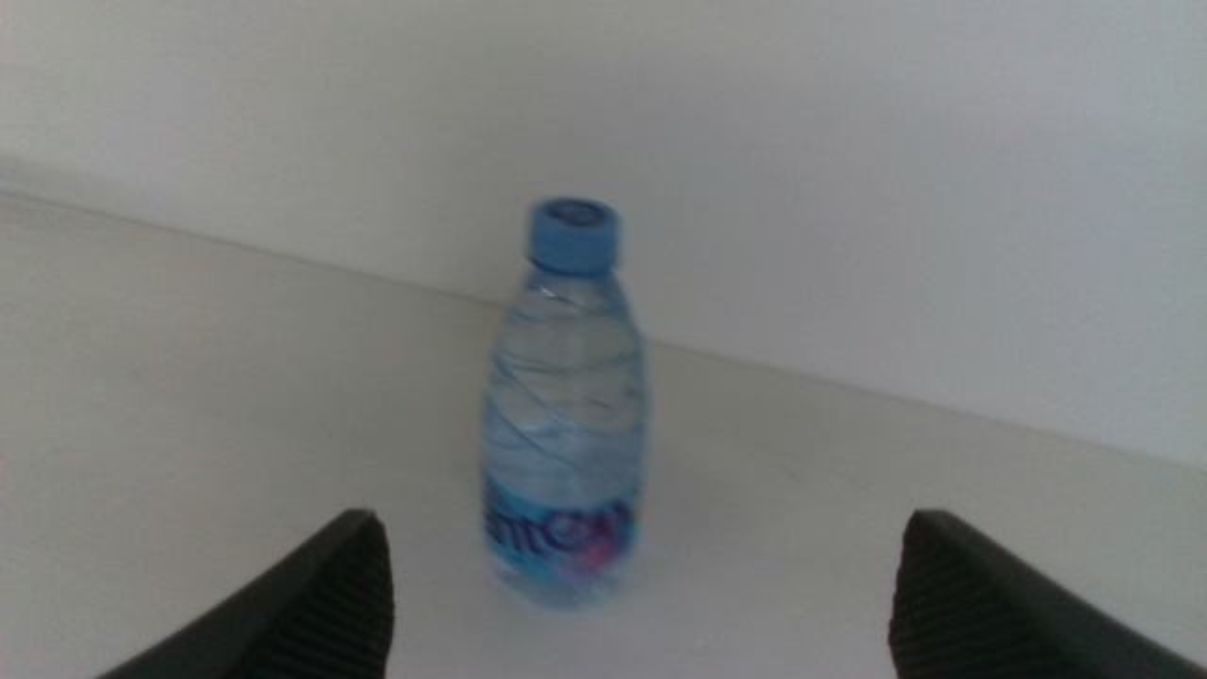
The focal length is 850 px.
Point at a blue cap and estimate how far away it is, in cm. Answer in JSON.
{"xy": [576, 223], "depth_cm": 29.0}
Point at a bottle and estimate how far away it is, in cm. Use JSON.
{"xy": [562, 408], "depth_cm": 31.0}
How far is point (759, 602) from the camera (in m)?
0.38
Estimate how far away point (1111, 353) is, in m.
0.46
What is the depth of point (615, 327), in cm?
30.9
